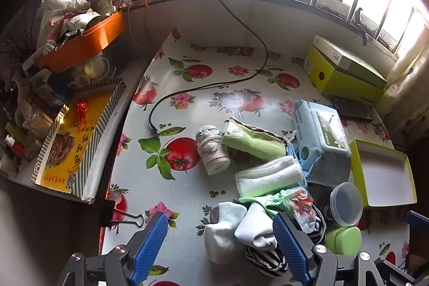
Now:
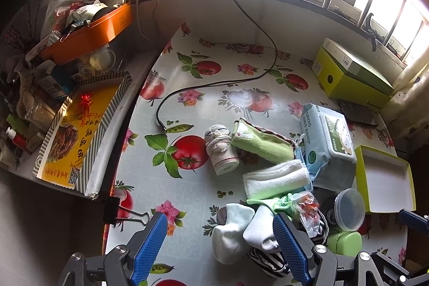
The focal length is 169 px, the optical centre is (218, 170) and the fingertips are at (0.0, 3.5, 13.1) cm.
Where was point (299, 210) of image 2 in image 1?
[293, 206]
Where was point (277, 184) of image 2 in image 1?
[270, 181]
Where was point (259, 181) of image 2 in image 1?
[251, 179]
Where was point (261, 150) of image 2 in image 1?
[251, 148]
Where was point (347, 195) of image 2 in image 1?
[343, 189]
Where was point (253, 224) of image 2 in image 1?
[244, 222]
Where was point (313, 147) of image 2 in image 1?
[306, 143]
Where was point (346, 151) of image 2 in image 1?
[340, 144]
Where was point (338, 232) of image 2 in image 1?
[336, 228]
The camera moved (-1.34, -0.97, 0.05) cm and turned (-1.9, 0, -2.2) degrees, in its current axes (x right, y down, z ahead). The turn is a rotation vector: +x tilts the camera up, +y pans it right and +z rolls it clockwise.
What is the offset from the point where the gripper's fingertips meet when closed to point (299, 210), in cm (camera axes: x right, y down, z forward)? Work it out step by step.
Same point in image 1: (293, 206)
Lens distortion: too large to triangulate
Depth ≈ 20.7 cm
Right of the camera ≈ 11.0 cm
Down from the camera ≈ 5.5 cm
Offset = (right, down, depth) - fingertips = (11.0, 5.5, 20.7) - (0.0, 3.5, 13.1) = (11.0, 2.0, 7.6) cm
Is that point where the fingertips would close? no
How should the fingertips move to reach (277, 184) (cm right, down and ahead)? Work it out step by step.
Same point in image 1: (270, 181)
Lens distortion: small
With the camera's turn undone = (270, 181) rotated by (1.9, 0, 2.2) degrees = (270, 177)
Shift in x = 270 - 277 = -7 px, too small to triangulate
Depth ≈ 24.4 cm
Right of the camera ≈ 8.9 cm
Down from the camera ≈ 2.1 cm
Offset = (right, down, depth) - fingertips = (8.9, 2.1, 24.4) - (0.0, 3.5, 13.1) = (8.9, -1.4, 11.3) cm
Is that point where the fingertips would close? no
